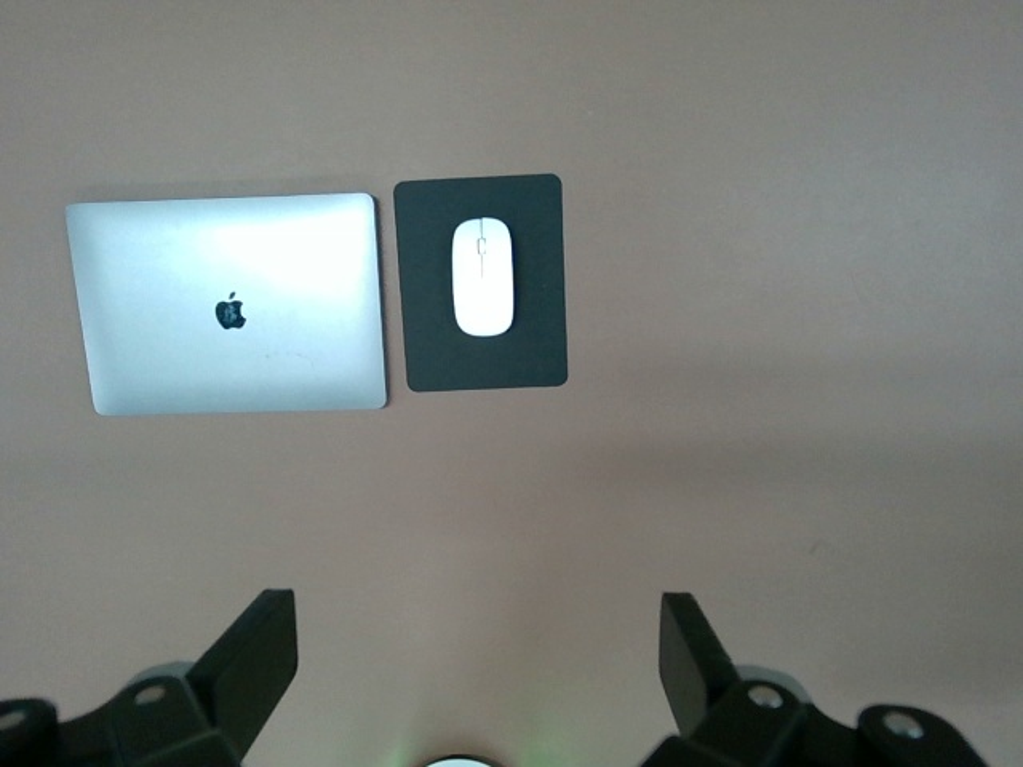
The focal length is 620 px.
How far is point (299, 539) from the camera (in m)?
0.661
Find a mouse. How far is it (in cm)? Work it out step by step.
Pixel: (481, 243)
Endpoints: (480, 218), (485, 336)
Size in the image = √((485 - 480)² + (336 - 218)²) = 118 px
True size ≈ 11.3 cm
Depth = focal length × true size / size in the image = 620 × 11.3 / 118 = 59.4 cm
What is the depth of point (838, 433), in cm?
64.3
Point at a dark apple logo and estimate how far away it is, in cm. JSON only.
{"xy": [229, 310], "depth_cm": 61.7}
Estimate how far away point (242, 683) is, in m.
0.122
